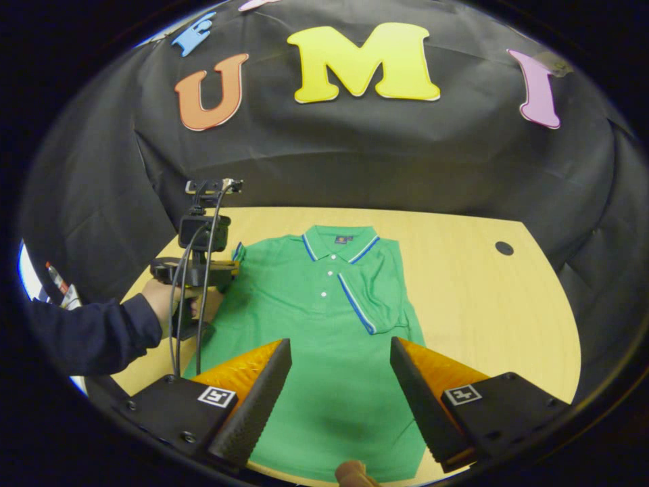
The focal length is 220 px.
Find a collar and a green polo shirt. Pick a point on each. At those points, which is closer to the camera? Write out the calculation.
Collar: at (320, 237), depth ≈ 51.7 cm
Green polo shirt: at (317, 289), depth ≈ 39.9 cm
Depths: 39.9 < 51.7
Closer to the camera: green polo shirt
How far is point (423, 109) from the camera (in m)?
0.375
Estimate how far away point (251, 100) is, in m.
0.428
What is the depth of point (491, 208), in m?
0.523
